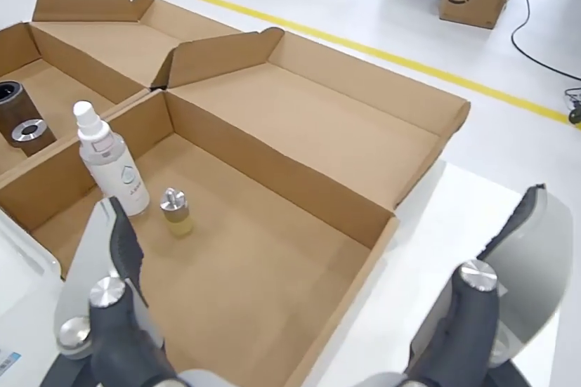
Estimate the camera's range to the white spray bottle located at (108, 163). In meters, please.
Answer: The estimated depth of the white spray bottle located at (108, 163) from the camera is 0.307 m.
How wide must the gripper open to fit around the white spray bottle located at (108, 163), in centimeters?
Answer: Width-wise, the white spray bottle located at (108, 163) comes in at 4.1 cm.
